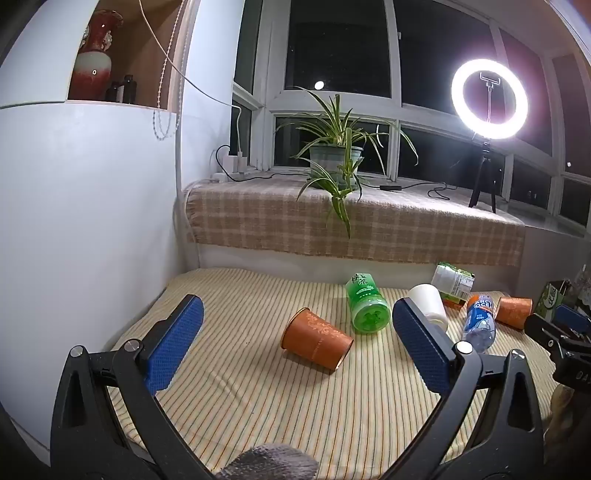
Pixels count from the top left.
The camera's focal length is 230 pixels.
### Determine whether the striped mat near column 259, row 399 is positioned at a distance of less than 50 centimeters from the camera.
yes

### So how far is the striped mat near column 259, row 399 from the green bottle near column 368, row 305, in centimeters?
21.7 centimeters

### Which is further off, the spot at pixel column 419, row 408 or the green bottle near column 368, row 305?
the green bottle near column 368, row 305

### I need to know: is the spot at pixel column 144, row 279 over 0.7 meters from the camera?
no

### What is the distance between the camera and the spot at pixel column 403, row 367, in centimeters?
27.5 centimeters

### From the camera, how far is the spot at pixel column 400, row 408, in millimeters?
205 millimeters

